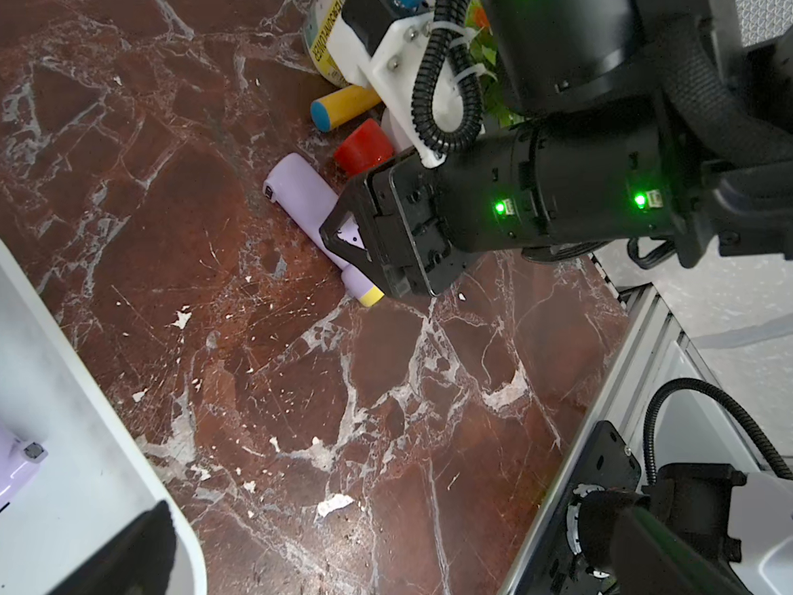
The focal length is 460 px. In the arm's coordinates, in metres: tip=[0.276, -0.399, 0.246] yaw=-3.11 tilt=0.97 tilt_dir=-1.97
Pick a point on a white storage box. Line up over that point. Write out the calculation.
White storage box: pixel (26, 291)
Going straight down, the gripper lands at: (196, 493)
Error right in the picture ≈ -0.096 m
Error up in the picture ≈ 0.083 m
Picture right, in the arm's axes = (cos(yaw), sin(yaw)) = (cos(-3.11), sin(-3.11)) = (-1.000, -0.032)
Picture up, in the arm's axes = (-sin(yaw), cos(yaw)) = (0.032, -1.000)
Move = error right × picture right + error up × picture up = -0.096 × (-1.000, -0.032) + 0.083 × (0.032, -1.000) = (0.099, -0.080) m
Target = tip + move = (0.276, -0.399) + (0.099, -0.080) = (0.375, -0.479) m
Distance to move = √(0.099² + (-0.080)²) = 0.127 m
Lined up to begin with (within 0.02 m)? 0.127 ≥ 0.02, so no
